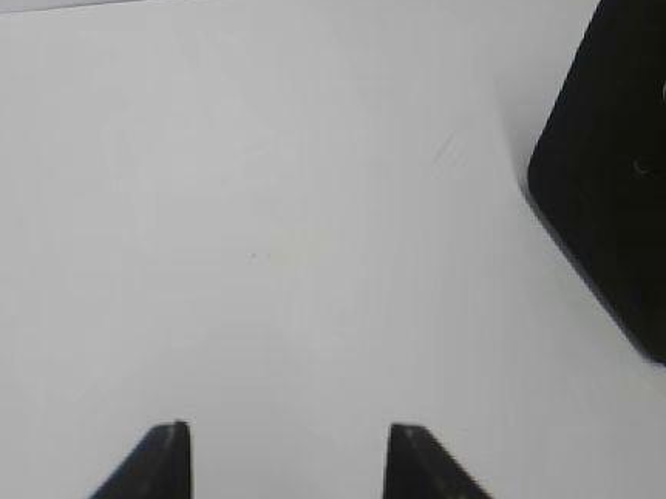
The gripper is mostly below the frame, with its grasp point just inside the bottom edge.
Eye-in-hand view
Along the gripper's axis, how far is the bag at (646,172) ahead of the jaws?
That'd be 28.8 centimetres.

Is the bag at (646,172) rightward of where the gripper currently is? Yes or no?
Yes.

